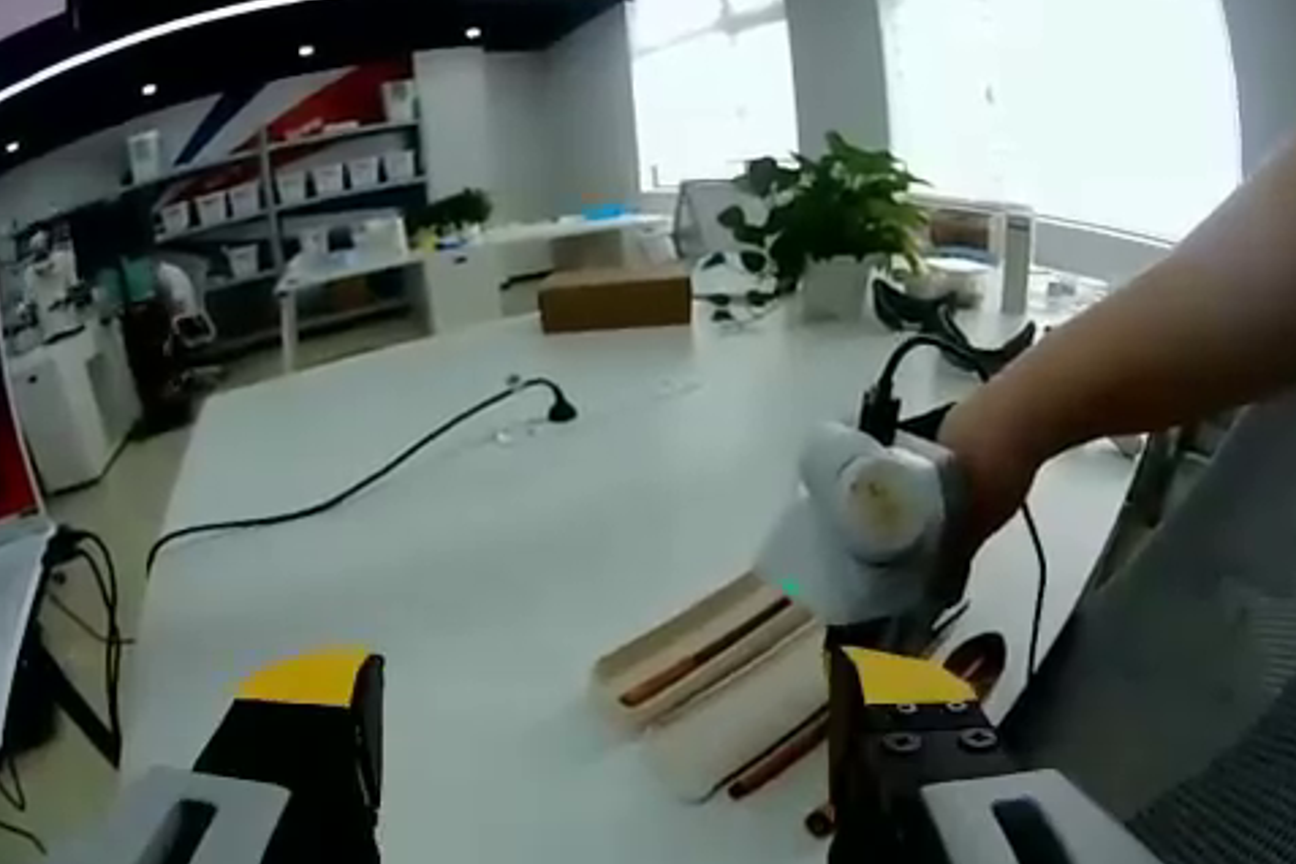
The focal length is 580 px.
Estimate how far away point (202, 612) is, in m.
0.395
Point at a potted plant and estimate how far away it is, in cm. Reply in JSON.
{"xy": [838, 218], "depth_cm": 101.2}
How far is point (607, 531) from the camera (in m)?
0.504
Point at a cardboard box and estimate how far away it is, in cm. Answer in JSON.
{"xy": [650, 294], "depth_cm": 110.8}
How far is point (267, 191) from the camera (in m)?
4.560
